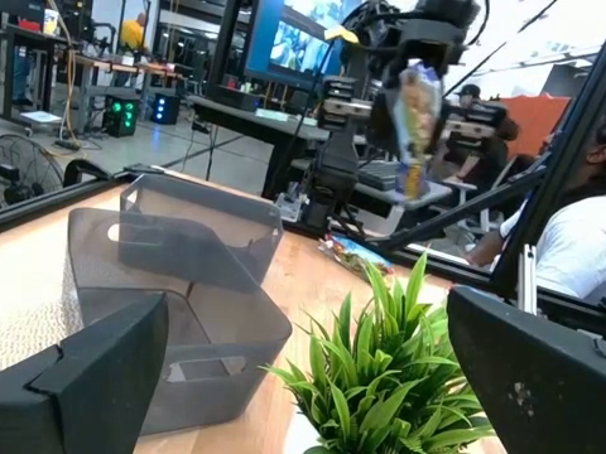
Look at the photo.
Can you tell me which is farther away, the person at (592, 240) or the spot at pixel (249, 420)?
person at (592, 240)
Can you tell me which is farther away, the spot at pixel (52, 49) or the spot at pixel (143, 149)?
spot at pixel (143, 149)
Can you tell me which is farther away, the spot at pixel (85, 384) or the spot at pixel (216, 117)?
spot at pixel (216, 117)
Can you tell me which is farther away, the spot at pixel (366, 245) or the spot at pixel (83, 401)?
spot at pixel (366, 245)
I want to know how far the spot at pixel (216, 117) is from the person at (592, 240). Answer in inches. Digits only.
40.2
